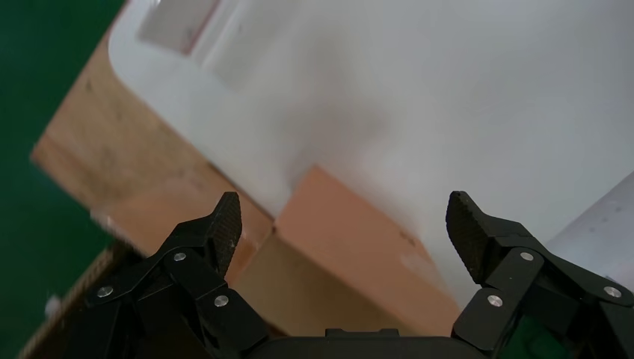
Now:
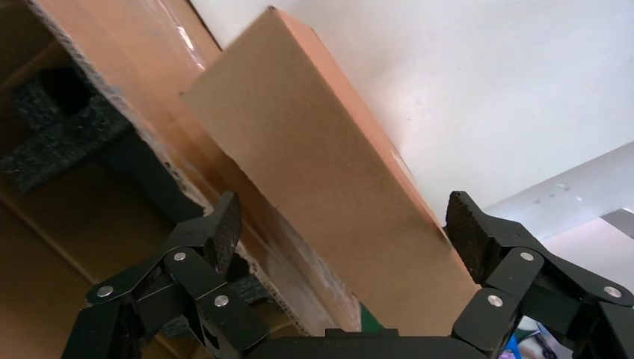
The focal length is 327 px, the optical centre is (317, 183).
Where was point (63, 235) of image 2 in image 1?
out of view
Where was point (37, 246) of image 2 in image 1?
out of view
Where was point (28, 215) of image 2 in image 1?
out of view
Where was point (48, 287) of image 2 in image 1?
out of view
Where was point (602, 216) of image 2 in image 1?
out of view
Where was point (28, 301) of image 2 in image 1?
out of view
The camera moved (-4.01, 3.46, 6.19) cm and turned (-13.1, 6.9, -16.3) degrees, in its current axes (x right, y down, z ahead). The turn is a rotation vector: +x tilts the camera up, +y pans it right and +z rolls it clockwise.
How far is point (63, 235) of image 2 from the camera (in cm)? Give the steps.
In image 1: out of view, so can't triangulate
Depth by eye ≈ 38.7 cm
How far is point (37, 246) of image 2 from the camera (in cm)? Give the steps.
In image 1: out of view, so can't triangulate
Depth by eye ≈ 36.2 cm
